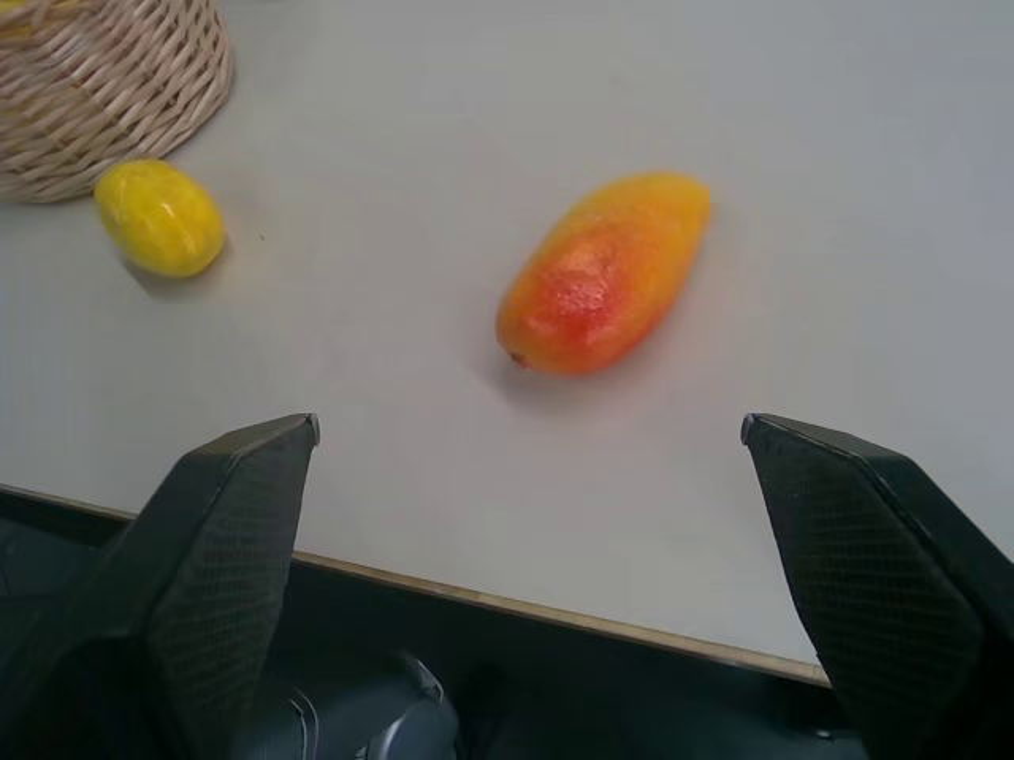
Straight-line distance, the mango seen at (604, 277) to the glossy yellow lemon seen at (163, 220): 21.7 centimeters.
